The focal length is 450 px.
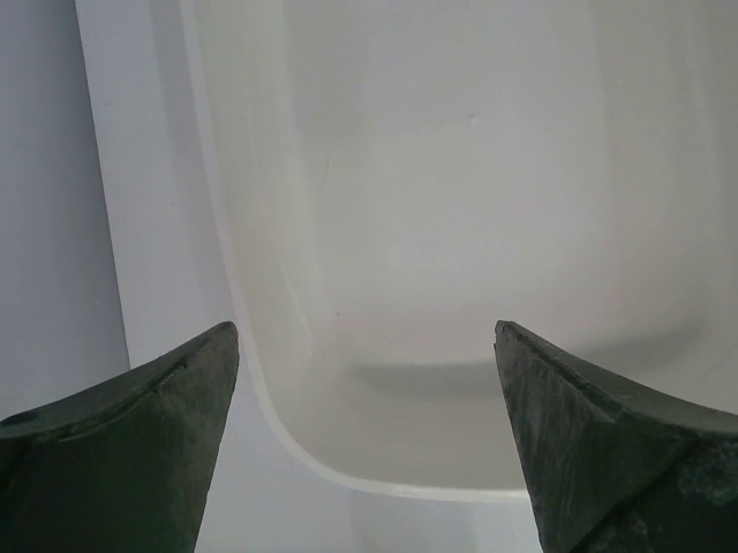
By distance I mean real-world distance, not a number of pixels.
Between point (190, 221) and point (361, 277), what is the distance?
0.533 ft

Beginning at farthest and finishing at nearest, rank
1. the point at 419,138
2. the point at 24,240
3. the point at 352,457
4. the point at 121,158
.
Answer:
the point at 121,158, the point at 24,240, the point at 419,138, the point at 352,457

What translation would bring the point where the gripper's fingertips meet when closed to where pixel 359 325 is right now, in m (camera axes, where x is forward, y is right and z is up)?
(0.208, -0.008, -0.020)

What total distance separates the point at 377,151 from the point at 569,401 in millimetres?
279

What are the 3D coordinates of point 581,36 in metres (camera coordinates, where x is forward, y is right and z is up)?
(0.299, 0.141, 0.163)

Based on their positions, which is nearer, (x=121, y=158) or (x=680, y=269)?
(x=680, y=269)

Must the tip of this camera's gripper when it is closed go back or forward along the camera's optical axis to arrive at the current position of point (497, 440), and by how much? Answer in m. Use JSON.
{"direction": "forward", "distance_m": 0.146}

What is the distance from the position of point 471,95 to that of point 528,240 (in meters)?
0.112

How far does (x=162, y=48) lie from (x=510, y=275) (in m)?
0.350

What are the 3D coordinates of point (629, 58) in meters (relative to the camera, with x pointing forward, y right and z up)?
(0.293, 0.169, 0.145)

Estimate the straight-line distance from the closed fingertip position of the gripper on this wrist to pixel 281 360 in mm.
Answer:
173

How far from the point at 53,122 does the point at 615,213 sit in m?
0.477

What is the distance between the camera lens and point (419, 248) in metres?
0.340

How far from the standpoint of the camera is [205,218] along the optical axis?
0.387 meters

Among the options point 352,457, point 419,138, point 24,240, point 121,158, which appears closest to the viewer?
point 352,457

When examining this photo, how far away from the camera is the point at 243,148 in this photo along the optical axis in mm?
340

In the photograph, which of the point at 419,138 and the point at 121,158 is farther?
the point at 121,158

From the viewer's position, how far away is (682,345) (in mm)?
297

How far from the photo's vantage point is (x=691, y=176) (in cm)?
28.8

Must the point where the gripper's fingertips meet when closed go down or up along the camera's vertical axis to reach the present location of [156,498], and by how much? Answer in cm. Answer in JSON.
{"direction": "down", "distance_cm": 2.8}

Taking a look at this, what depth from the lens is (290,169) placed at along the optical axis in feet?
1.176

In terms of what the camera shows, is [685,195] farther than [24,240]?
No

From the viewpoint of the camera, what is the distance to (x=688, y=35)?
0.280m

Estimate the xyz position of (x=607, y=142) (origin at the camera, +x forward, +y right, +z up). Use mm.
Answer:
(300, 158, 91)

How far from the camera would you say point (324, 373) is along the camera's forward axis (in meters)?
0.352

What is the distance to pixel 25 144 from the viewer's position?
382mm

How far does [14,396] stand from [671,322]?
0.499 meters
